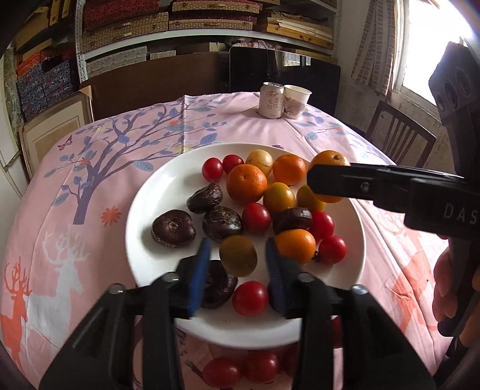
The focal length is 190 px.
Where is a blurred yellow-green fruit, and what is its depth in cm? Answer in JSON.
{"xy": [238, 255], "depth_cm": 11.1}
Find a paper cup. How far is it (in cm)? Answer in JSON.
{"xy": [295, 100], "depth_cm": 41.3}
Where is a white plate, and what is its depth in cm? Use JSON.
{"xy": [156, 192], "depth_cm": 20.1}
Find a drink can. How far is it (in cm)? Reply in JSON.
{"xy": [271, 100], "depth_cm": 41.0}
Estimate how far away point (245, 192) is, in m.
0.198
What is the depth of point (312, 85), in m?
1.125
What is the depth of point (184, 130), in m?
0.373
